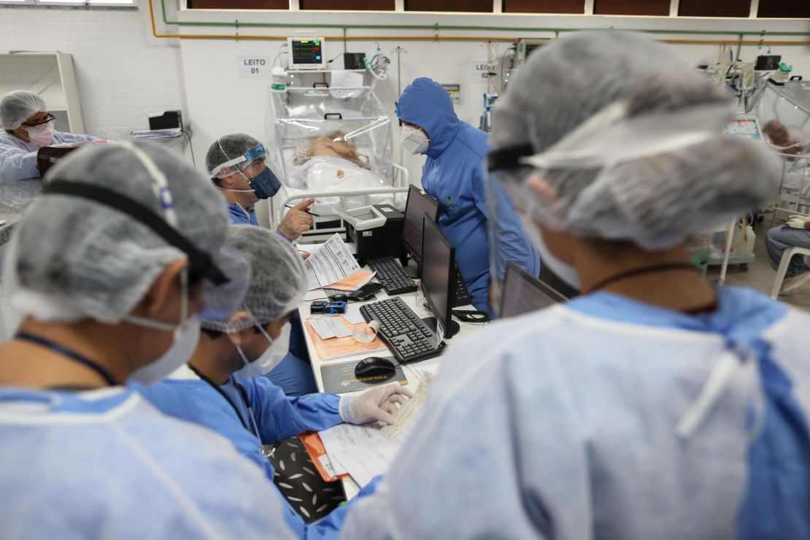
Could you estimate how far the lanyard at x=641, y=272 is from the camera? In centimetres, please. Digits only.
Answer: 52.3
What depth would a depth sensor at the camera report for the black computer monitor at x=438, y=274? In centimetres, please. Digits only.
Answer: 141.0
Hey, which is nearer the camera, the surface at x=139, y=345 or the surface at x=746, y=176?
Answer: surface at x=746, y=176
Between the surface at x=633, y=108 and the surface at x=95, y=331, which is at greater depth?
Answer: surface at x=95, y=331
